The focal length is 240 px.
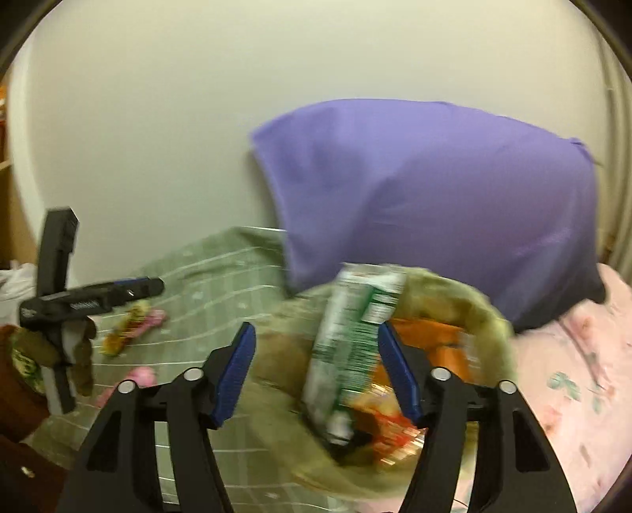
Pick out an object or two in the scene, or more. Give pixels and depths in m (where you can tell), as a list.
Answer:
- green-and-white packet (351, 339)
- bag (481, 312): 0.153 m

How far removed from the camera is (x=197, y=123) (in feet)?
1.099

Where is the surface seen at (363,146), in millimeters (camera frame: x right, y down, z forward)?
(66, -162, 301)

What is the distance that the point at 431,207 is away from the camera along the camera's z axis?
31.7cm

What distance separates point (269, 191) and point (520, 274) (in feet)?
1.786

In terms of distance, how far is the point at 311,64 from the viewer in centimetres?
31.1

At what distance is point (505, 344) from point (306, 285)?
26.2 cm

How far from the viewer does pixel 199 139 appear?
0.351 metres

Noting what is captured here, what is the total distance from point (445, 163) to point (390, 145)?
0.090 meters

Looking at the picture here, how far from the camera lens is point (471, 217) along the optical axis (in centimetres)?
33.1

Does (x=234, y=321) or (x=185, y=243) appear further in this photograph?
(x=185, y=243)

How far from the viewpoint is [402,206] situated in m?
0.313

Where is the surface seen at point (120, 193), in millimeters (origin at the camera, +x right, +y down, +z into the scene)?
(-395, -147, 362)

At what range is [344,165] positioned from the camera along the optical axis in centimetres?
30.8

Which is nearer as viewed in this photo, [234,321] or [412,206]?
[412,206]

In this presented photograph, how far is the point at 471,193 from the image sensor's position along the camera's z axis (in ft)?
1.042

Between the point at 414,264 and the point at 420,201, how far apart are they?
94 millimetres

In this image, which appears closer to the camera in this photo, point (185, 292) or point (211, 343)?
point (211, 343)
